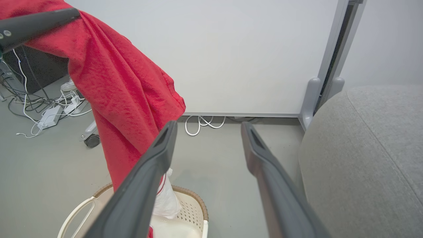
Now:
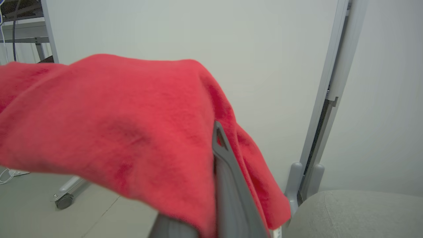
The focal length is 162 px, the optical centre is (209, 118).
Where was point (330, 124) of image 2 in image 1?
[356, 26]
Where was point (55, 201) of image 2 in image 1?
[84, 141]
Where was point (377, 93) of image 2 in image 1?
out of view
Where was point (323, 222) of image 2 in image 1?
[345, 111]
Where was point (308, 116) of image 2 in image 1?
[330, 19]
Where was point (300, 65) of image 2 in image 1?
out of view
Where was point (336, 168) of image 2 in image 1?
[358, 80]
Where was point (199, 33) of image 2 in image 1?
out of view
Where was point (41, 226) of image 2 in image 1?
[76, 162]
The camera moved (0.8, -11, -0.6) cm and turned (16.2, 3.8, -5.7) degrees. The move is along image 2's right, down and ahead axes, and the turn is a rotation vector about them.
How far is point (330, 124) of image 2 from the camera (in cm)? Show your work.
Match in image 1: (356, 26)
Lens distortion: too large to triangulate
Depth ≈ 54.1 cm
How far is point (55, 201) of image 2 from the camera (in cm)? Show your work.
Match in image 1: (84, 141)
Lens distortion: too large to triangulate
Depth ≈ 63.4 cm
